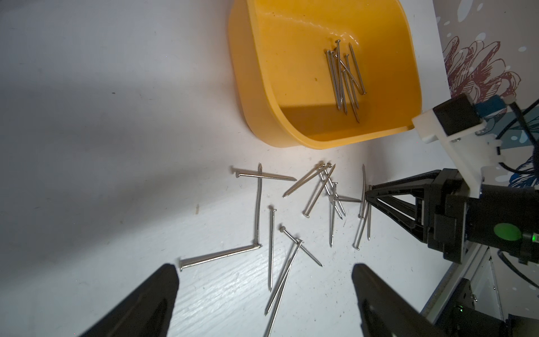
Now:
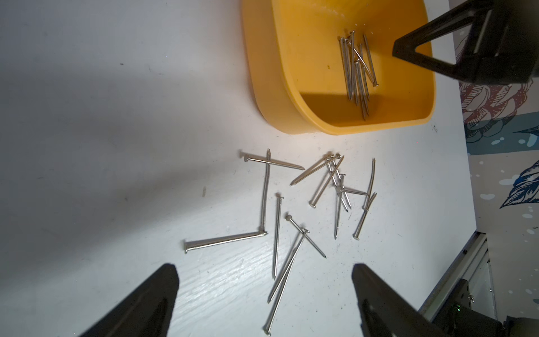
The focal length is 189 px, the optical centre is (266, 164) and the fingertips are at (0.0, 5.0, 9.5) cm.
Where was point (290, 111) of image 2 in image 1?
[276, 129]
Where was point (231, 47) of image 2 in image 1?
[219, 55]
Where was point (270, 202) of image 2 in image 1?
[263, 215]
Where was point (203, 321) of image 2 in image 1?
[200, 336]
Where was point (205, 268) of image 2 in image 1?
[201, 285]
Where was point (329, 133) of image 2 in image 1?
[314, 148]
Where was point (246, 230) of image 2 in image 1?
[240, 244]
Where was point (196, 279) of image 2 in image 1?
[192, 295]
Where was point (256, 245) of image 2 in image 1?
[251, 258]
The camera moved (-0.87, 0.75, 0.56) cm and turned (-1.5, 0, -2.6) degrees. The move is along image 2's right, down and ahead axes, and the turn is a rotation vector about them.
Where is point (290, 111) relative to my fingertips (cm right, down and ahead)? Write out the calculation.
Same point in image 1: (276, 129)
Lens distortion: small
Without the rotation = (276, 129) rotated by (1.5, 0, 2.6) degrees = (278, 124)
Parallax in y = 124 − 111 = 13 px
Pixels from centre = 124 − 164 = -40 px
Depth = (focal length × move down − pixels from centre × move ahead) / parallax = (189 × 0.75 − (-40) × 0.56) / 13 = (141.75 − (-22.4)) / 13 = 164.15 / 13 = 12.6 cm
Right of the camera ≈ 1.6 cm
Down from the camera ≈ -3.3 cm
Offset = (right, down, depth) − fingertips = (1.6, -3.3, 12.6) − (0.0, 5.0, 9.5) = (1.6, -8.3, 3.1) cm
If I closed now, would that point be between the fingertips? no
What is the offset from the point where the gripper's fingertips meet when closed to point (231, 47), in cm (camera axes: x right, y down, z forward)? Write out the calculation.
Same point in image 1: (219, 55)
Lens distortion: small, but non-square pixels can throw off triangulation
Depth by eye ≈ 17.2 cm
Right of the camera ≈ -3.2 cm
Down from the camera ≈ -10.0 cm
Offset = (right, down, depth) − fingertips = (-3.2, -10.0, 17.2) − (0.0, 5.0, 9.5) = (-3.2, -15.0, 7.7) cm
If I closed now, would that point be between the fingertips? no
